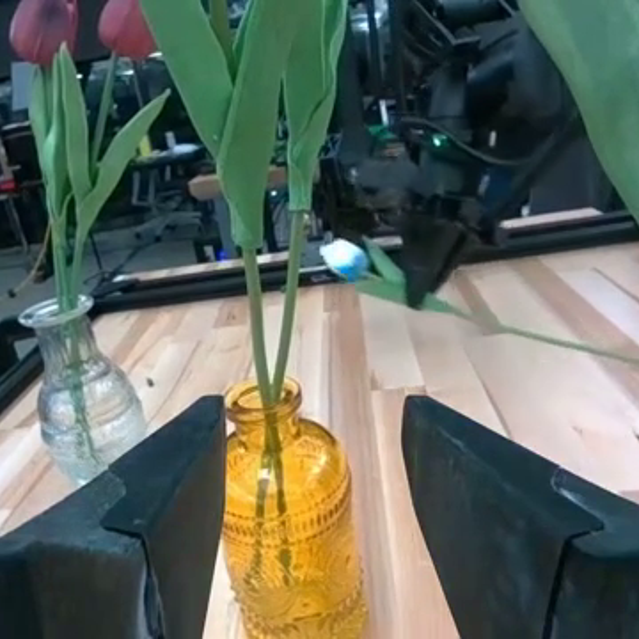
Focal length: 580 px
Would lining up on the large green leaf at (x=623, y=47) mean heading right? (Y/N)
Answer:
Y.
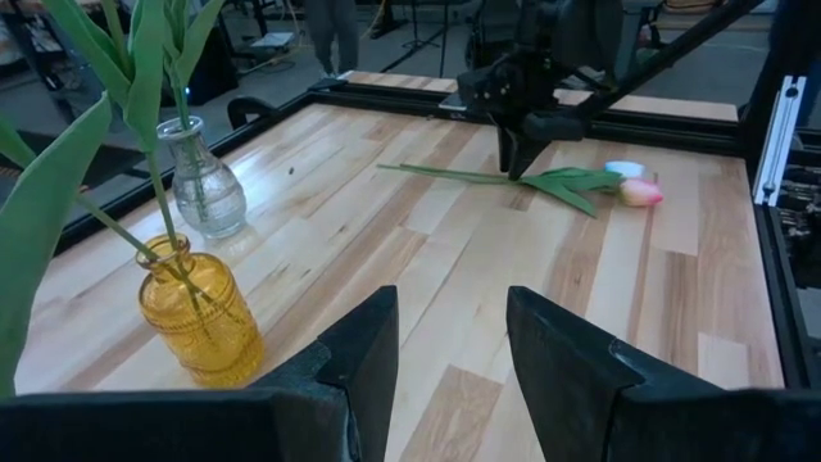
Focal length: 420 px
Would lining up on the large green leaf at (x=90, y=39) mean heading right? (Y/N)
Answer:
N.
